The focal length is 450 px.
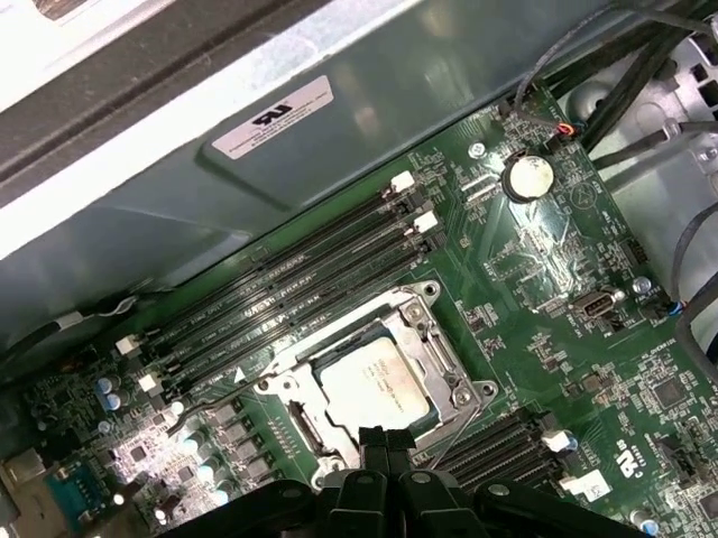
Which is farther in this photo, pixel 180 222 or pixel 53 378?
pixel 53 378

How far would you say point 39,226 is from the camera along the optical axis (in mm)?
69

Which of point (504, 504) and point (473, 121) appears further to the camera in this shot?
point (473, 121)

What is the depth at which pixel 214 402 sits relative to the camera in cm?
21.9

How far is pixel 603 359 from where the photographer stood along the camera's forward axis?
0.211 m

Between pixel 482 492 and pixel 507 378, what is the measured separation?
114 mm

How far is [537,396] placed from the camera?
0.213 metres

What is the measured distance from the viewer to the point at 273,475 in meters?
0.215

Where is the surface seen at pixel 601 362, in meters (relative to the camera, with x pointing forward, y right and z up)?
(0.211, 0.116, -0.042)

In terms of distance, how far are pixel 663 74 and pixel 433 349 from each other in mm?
179

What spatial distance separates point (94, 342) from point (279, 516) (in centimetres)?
17.2

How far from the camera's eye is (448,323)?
21.4cm

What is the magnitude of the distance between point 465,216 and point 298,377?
11.0cm

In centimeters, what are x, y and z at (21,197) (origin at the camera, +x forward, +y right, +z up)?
(6.8, -5.2, 1.2)

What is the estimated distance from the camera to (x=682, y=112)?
22.1 cm

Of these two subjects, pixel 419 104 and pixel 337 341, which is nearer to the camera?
pixel 419 104

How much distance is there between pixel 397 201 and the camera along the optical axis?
0.687 feet
